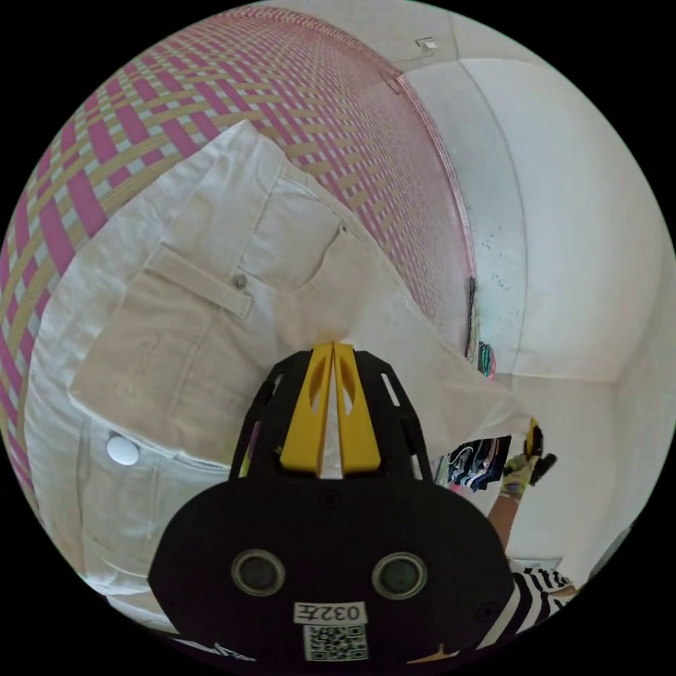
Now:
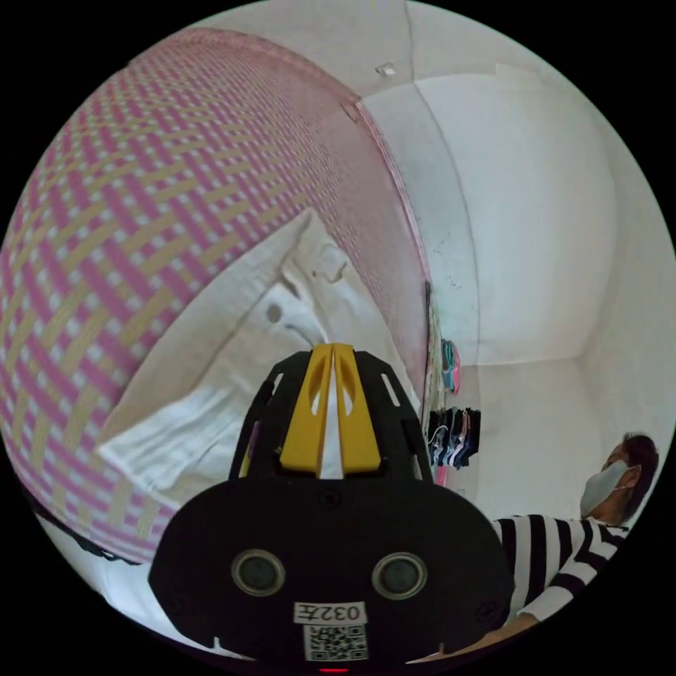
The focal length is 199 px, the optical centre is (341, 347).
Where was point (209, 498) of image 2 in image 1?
on the gripper
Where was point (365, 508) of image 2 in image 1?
on the gripper
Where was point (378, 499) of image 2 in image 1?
on the gripper
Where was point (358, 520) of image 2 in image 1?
on the gripper
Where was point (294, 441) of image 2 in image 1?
on the gripper
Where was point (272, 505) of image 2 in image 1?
on the gripper
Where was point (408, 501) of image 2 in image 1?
on the gripper
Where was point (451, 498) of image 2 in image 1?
on the gripper
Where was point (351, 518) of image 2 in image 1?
on the gripper
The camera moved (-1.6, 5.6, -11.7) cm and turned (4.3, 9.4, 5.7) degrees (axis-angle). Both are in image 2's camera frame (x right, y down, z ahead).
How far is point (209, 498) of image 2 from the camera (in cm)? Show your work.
In image 1: it moves with the camera, so can't triangulate
Depth ≈ 4.1 cm
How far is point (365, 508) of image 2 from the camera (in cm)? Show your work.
In image 1: it moves with the camera, so can't triangulate
Depth ≈ 4.4 cm
